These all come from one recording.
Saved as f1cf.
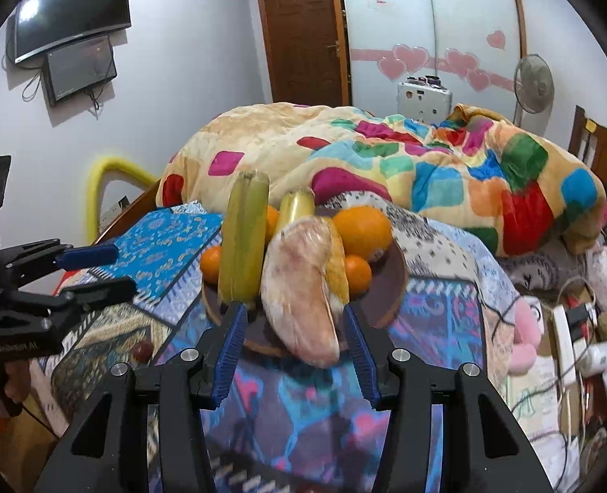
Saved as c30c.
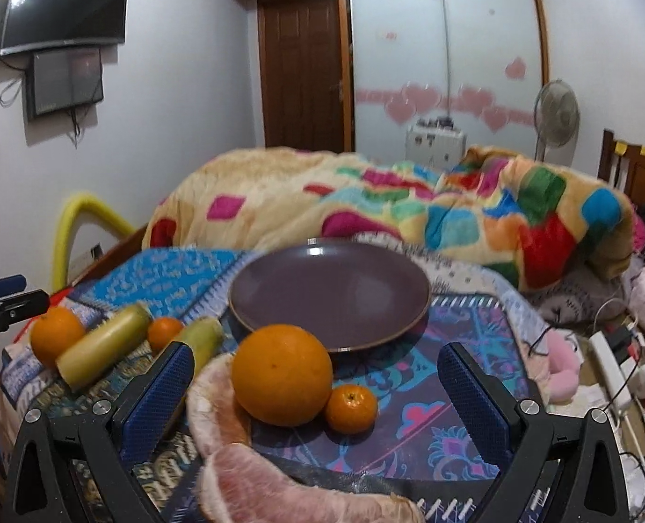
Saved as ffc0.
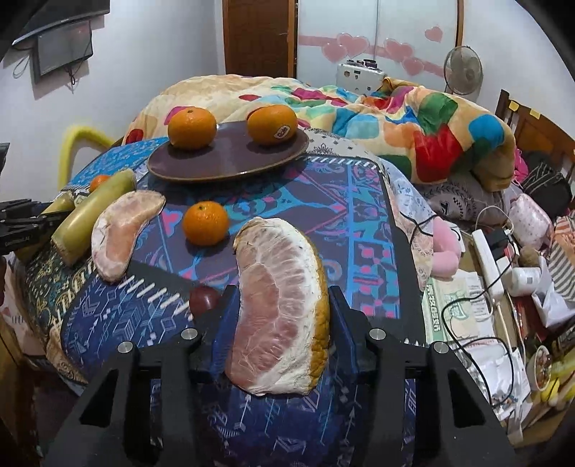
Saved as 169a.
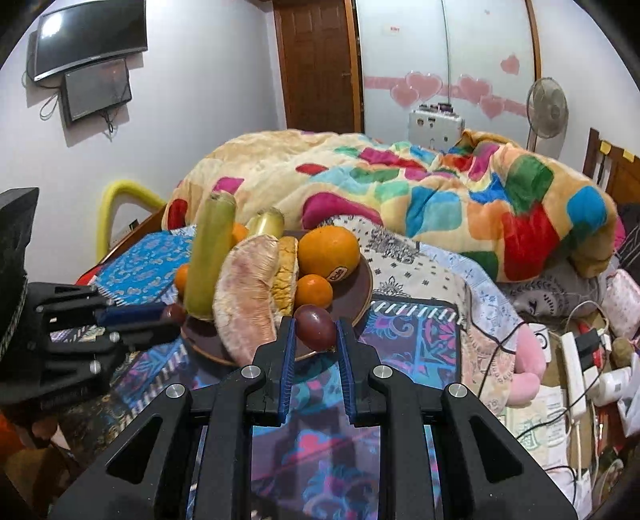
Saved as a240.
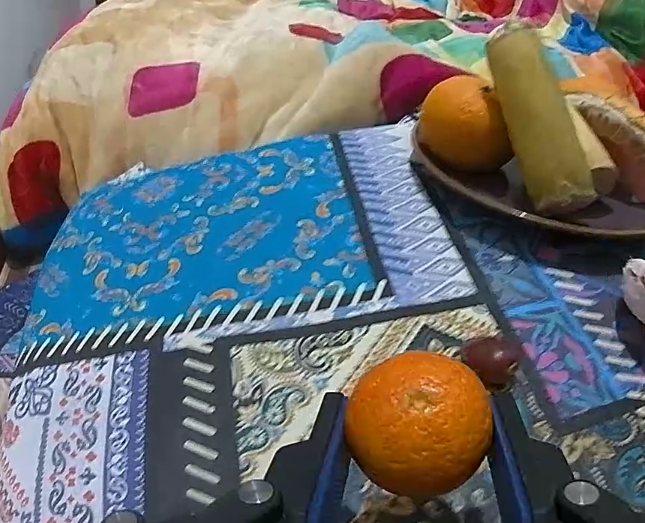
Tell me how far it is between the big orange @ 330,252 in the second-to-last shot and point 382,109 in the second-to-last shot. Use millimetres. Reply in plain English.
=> Just about 1935 mm.
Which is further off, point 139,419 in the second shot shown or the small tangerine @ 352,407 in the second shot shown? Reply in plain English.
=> Farther: the small tangerine @ 352,407 in the second shot shown
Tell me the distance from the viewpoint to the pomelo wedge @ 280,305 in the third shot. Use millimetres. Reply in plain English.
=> I'd estimate 104 mm.
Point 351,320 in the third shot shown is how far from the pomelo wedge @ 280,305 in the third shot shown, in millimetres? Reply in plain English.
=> Around 35 mm, point to point.
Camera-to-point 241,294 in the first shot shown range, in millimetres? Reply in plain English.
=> It's 184 mm away.
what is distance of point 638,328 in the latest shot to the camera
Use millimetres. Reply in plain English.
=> Roughly 183 mm from the viewpoint.
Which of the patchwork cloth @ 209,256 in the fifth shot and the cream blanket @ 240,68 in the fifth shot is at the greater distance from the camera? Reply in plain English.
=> That would be the cream blanket.
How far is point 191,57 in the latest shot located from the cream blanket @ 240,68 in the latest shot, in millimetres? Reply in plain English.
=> It comes to 89 mm.
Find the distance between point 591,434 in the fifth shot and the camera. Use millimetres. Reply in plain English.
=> 147 mm, roughly.
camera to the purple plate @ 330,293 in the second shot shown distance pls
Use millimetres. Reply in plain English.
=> Approximately 294 mm.
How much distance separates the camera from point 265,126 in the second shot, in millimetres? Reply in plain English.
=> 2663 mm.
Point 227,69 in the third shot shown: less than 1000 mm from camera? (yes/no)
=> No
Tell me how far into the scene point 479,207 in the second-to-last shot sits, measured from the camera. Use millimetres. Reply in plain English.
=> 421 mm or so.
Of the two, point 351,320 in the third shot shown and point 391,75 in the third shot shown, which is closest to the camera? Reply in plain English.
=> Point 351,320 in the third shot shown is nearer.
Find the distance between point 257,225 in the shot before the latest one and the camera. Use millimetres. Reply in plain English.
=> Close to 232 mm.
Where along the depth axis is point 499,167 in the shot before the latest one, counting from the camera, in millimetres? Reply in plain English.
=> About 487 mm.
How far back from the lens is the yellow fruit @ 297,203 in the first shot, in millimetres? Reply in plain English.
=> Roughly 225 mm from the viewpoint.
